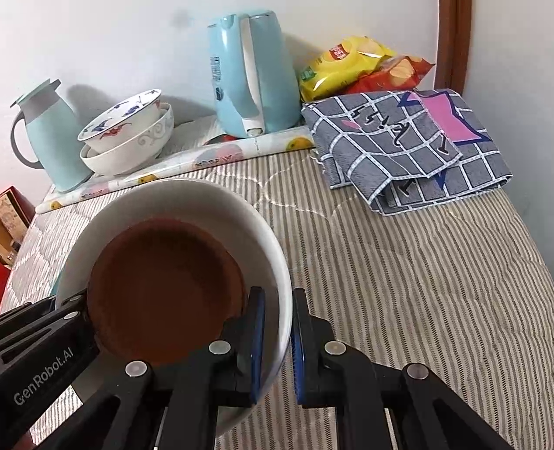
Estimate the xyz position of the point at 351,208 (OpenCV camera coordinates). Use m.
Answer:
(0.089, -0.019, 0.310)

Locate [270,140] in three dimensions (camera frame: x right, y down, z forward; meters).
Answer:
(-0.010, -0.123, 0.376)

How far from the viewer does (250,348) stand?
0.257 ft

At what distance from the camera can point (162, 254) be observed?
12.2 cm

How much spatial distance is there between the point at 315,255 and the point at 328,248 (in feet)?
0.052

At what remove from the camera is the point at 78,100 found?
0.438 metres

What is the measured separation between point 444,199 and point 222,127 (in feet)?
1.219

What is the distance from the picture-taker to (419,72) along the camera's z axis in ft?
1.069

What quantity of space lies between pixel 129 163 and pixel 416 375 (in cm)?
45.3

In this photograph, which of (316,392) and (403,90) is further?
(403,90)

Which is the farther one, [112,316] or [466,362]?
[466,362]

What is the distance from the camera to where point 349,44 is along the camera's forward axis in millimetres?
387

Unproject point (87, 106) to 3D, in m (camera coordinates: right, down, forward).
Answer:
(-0.428, -0.270, 0.455)

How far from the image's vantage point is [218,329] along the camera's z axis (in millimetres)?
111

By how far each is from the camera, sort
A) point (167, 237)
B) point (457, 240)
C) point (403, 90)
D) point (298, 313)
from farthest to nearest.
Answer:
point (403, 90), point (457, 240), point (167, 237), point (298, 313)

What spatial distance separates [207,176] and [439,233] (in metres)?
0.326

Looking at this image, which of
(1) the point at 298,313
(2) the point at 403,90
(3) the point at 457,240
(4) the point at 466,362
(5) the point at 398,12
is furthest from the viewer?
(5) the point at 398,12

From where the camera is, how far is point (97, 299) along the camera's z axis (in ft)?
0.328

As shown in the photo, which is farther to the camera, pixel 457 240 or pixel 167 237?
pixel 457 240

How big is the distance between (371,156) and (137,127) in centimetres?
35.4

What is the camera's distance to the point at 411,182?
30.3 centimetres

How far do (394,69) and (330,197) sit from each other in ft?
0.782

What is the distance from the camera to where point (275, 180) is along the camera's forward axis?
360mm
